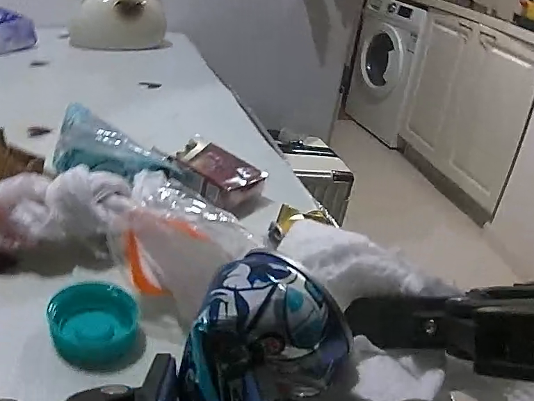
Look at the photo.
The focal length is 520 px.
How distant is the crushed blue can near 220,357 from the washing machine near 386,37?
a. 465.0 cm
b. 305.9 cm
b. 305.9 cm

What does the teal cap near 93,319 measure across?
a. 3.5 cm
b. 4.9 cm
b. 4.9 cm

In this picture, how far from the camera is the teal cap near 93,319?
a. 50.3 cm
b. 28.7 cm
b. 28.7 cm

